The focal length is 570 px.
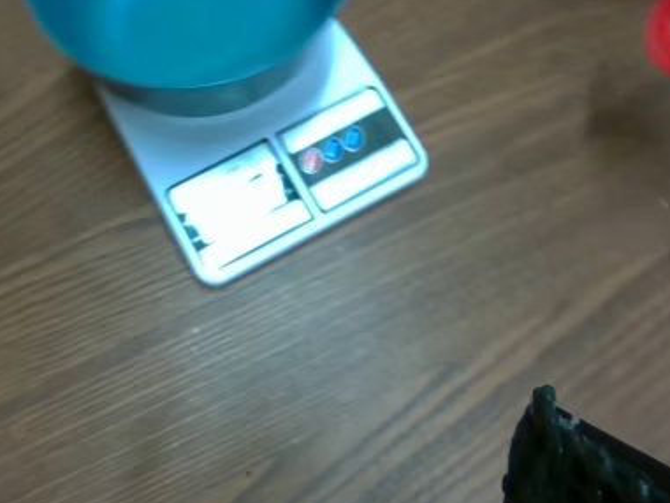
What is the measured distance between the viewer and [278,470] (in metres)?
0.305

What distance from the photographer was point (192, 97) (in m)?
0.259

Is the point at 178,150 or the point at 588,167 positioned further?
the point at 588,167

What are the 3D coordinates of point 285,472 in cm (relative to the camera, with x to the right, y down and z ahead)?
(-2.7, 11.6, 30.5)

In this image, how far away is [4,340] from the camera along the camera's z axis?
304 mm

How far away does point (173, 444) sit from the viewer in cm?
30.1

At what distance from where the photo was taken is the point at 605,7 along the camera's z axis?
407mm

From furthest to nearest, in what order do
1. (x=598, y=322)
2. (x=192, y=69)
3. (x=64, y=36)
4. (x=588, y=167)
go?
(x=588, y=167), (x=598, y=322), (x=192, y=69), (x=64, y=36)

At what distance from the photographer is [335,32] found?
354 millimetres

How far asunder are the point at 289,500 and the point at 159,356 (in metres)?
0.103

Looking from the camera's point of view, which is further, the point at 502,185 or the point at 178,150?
the point at 502,185

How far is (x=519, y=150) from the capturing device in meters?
0.371

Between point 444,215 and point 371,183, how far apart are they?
49 mm

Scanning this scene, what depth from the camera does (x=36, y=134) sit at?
340 mm

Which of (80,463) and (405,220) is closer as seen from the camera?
(80,463)

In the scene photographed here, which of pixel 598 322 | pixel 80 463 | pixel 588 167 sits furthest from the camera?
pixel 588 167

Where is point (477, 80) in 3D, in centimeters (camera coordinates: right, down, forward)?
(9.0, -11.1, 38.2)

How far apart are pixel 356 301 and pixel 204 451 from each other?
0.383ft

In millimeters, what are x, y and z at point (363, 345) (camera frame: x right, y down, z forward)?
(14, 52, 327)

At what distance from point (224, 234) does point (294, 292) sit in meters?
0.053

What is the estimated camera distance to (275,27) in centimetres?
33.3

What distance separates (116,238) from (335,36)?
0.183m

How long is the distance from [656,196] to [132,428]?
1.096 ft
